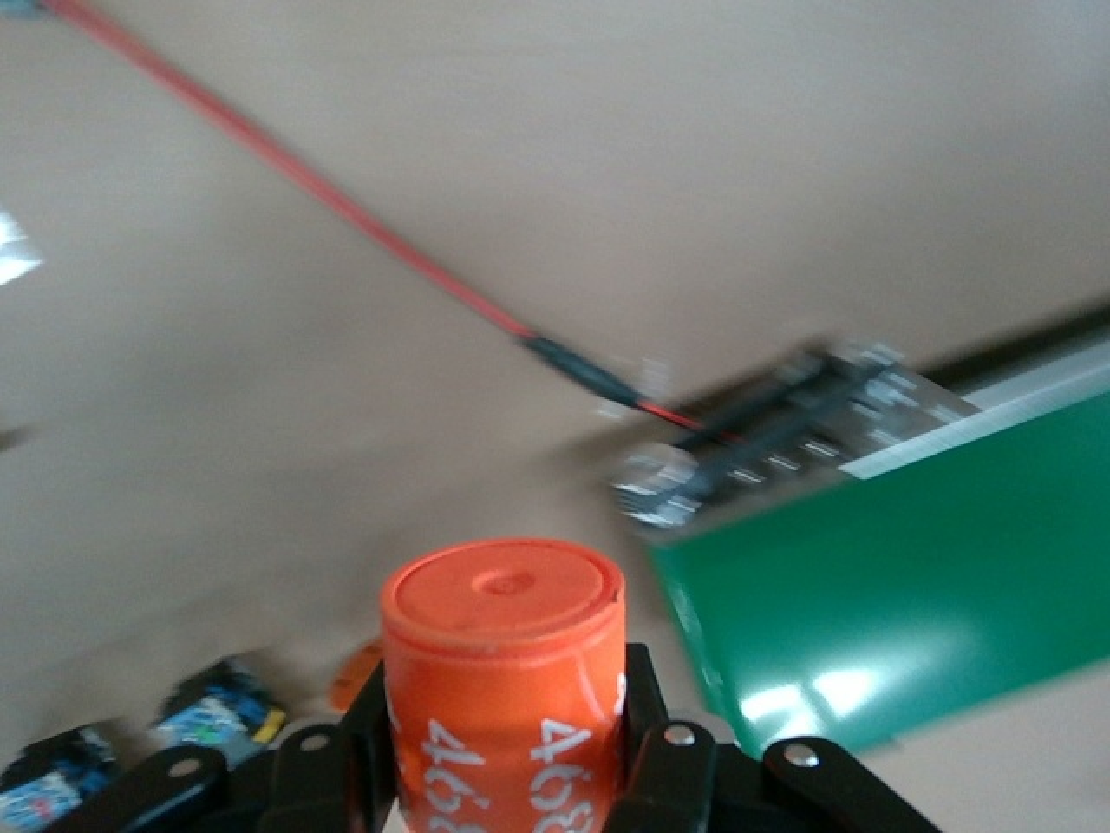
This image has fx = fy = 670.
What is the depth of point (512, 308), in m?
0.276
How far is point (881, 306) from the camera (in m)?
0.295
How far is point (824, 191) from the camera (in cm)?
27.2
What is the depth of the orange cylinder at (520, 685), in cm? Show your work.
Real size ≈ 4.1 cm
Edge pixels: (385, 685), (625, 685)
Size in pixels = 625 - 385 = 240 px
Distance from the camera = focal length × real size / size in pixels = 670 × 4.1 / 240 = 11.4 cm
